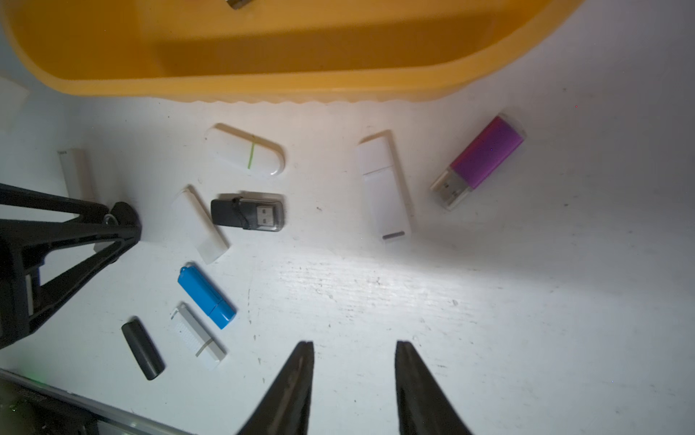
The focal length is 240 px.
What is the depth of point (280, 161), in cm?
15.2
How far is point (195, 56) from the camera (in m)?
0.156
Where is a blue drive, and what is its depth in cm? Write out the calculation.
Position in the image: (194, 283)
Opposite edges: (181, 268), (229, 322)
Apparent size = √((229 - 181)² + (322 - 268)²) = 72 px
True size ≈ 5.2 cm
Distance from the camera = focal length × true size / apparent size = 240 × 5.2 / 72 = 17.3 cm
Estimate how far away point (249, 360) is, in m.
0.192
